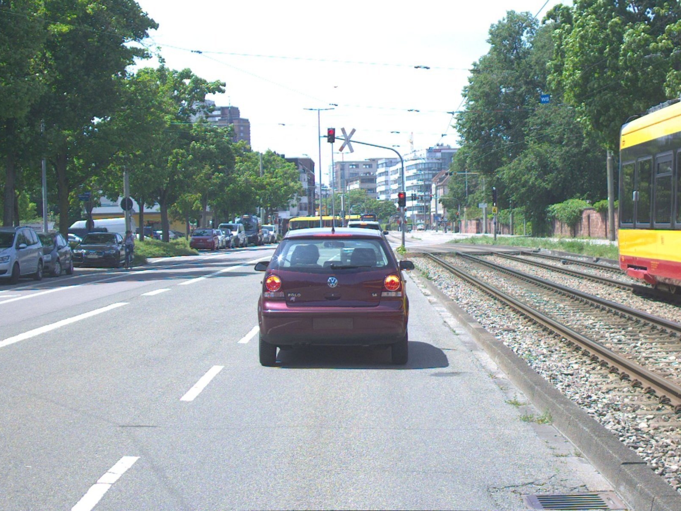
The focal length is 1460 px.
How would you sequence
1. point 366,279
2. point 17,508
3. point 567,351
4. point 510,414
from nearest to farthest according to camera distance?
point 17,508, point 510,414, point 366,279, point 567,351

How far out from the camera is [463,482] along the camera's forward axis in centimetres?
880

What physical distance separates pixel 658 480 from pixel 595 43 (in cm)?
5670

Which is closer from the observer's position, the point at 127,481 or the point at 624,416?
the point at 127,481

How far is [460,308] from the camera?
82.2 ft

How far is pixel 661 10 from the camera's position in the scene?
6743 cm

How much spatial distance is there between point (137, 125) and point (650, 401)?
194 feet

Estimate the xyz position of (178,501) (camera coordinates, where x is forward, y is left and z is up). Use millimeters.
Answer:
(8192, 908, -1371)

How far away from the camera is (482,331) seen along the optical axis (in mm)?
19487

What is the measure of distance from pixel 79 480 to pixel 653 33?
184ft

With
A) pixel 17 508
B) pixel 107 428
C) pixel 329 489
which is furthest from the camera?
pixel 107 428

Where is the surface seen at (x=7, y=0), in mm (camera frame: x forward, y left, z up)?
(45956, 10469, 7960)

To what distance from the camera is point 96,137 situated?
64.2 metres

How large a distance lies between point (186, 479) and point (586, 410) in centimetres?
352

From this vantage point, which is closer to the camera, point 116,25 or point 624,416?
point 624,416

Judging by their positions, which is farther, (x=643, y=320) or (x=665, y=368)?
(x=643, y=320)

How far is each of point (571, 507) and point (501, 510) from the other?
0.48 metres

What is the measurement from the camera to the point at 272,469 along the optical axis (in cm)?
922

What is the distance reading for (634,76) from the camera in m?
63.4

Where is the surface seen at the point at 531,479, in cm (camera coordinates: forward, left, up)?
(876, -115, -133)

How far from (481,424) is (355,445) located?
5.10 ft

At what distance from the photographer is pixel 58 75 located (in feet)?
180

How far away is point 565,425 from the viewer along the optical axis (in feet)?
36.1
